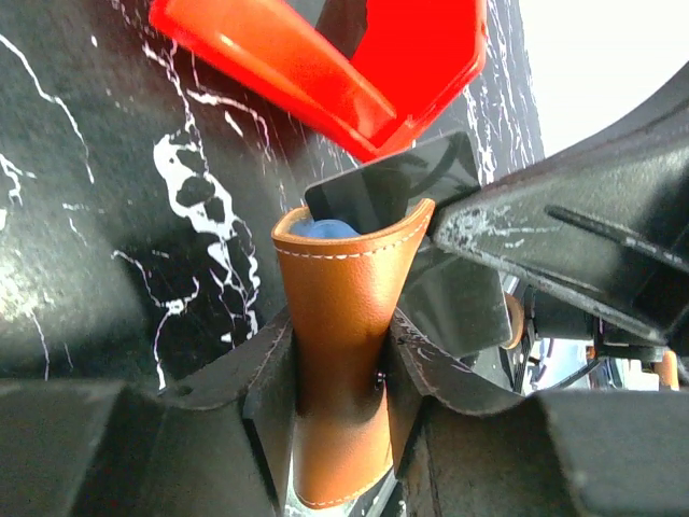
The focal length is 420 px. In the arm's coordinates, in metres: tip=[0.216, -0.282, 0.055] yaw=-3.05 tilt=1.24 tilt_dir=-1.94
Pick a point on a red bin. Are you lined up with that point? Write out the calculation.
Red bin: at (371, 101)
Spot straight below the gripper: (254, 317)
Error right in the picture ≈ 0.020 m
Error up in the picture ≈ 0.091 m
Picture right, in the arm's axes = (cos(yaw), sin(yaw)) = (cos(-3.05), sin(-3.05)) = (-0.996, -0.091)
Picture up, in the arm's axes = (-sin(yaw), cos(yaw)) = (0.091, -0.996)
Move = error right · picture right + error up · picture up = 0.020 · (-0.996, -0.091) + 0.091 · (0.091, -0.996) = (-0.012, -0.092) m
New position = tip + move = (0.216, -0.282) + (-0.012, -0.092) = (0.204, -0.374) m
Distance to move = √((-0.012)² + (-0.092)²) = 0.093 m
Lined up (within 0.02 m)? 0.093 ≥ 0.02, so no
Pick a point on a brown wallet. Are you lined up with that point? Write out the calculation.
Brown wallet: at (342, 284)
Spot straight below the gripper: (254, 317)
Error right in the picture ≈ -0.032 m, after correcting for the viewing angle (in raw pixels, the point is right of the landing spot)
Error up in the picture ≈ 0.007 m
Picture right, in the arm's axes = (cos(yaw), sin(yaw)) = (cos(-3.05), sin(-3.05)) = (-0.996, -0.091)
Picture up, in the arm's axes = (-sin(yaw), cos(yaw)) = (0.091, -0.996)
Move = error right · picture right + error up · picture up = -0.032 · (-0.996, -0.091) + 0.007 · (0.091, -0.996) = (0.033, -0.004) m
New position = tip + move = (0.216, -0.282) + (0.033, -0.004) = (0.249, -0.286) m
Distance to move = √(0.033² + (-0.004)²) = 0.033 m
Lined up (within 0.02 m)? 0.033 ≥ 0.02, so no
